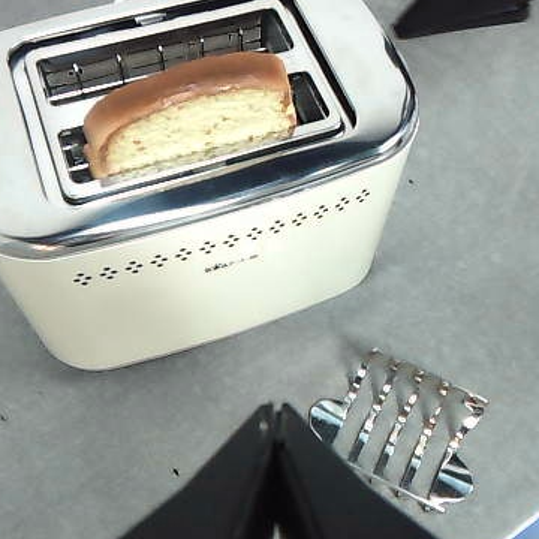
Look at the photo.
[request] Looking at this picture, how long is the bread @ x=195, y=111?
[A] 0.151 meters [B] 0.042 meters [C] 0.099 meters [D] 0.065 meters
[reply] [C] 0.099 meters
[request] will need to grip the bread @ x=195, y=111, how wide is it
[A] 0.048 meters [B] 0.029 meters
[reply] [A] 0.048 meters
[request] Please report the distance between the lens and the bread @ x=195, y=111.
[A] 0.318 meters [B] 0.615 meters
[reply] [A] 0.318 meters
